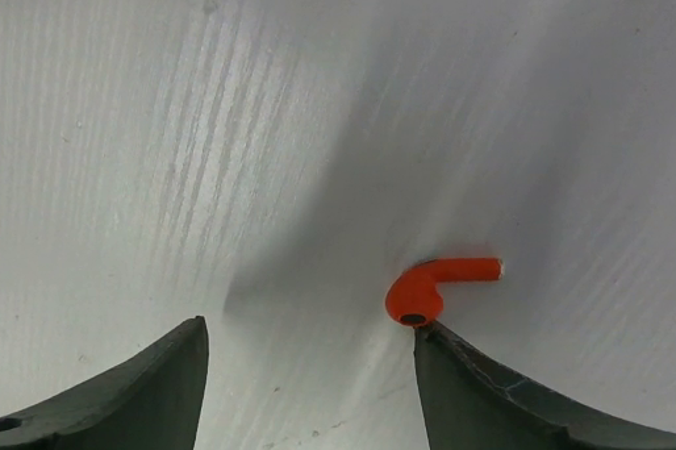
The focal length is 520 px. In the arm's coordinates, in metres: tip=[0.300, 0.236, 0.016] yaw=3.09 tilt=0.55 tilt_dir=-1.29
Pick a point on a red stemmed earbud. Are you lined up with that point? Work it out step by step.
Red stemmed earbud: at (414, 301)
Going straight down, the gripper lands at: (315, 317)
Gap right in the picture ≈ 0.029 m
Gap up in the picture ≈ 0.011 m
Picture right, in the arm's axes = (cos(yaw), sin(yaw)) = (cos(3.09), sin(3.09)) = (-0.999, 0.052)
Picture up, in the arm's axes = (-sin(yaw), cos(yaw)) = (-0.052, -0.999)
Move = gap right · picture right + gap up · picture up = 0.029 · (-0.999, 0.052) + 0.011 · (-0.052, -0.999) = (-0.030, -0.009) m
Goal = tip + move = (0.300, 0.236) + (-0.030, -0.009) = (0.270, 0.227) m
Length of the move = √((-0.030)² + (-0.009)²) = 0.031 m
Lined up (within 0.02 m)? 0.031 ≥ 0.02, so no
